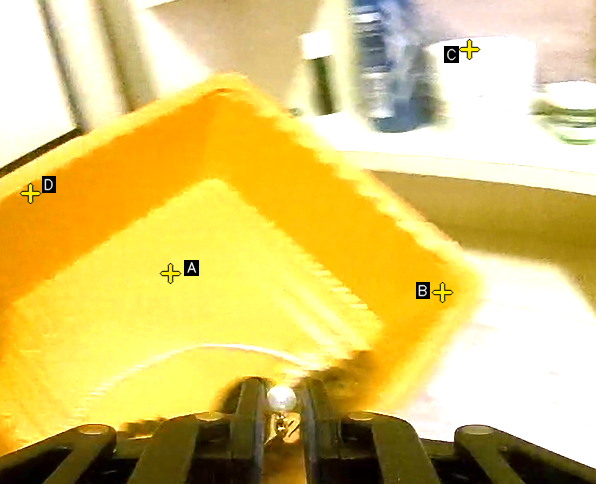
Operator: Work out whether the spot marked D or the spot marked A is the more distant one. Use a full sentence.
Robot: Of the spot marked D and the spot marked A, the one with the larger depth is the spot marked A.
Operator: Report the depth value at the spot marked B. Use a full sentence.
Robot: Relative to the camera, the spot marked B sits at a depth of 310mm.
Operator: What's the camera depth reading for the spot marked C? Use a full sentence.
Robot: In this image, the depth of the spot marked C is roughly 317mm.
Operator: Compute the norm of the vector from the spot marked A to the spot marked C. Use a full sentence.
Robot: In the real scene, the spot marked A and the spot marked C are separated by 240mm, point to point.
